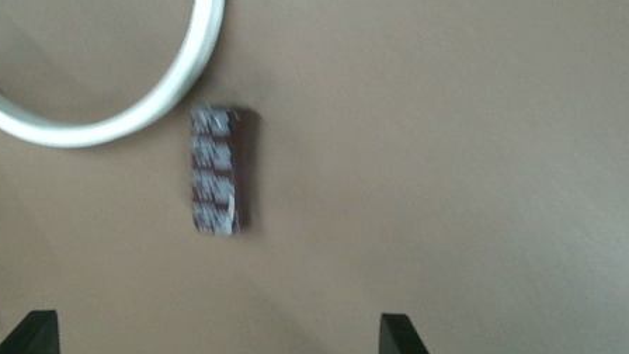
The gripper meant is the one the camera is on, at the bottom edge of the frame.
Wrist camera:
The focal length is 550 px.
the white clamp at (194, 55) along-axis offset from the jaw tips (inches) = 4.1
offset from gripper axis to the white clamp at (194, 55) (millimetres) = left: 18 and up: 92
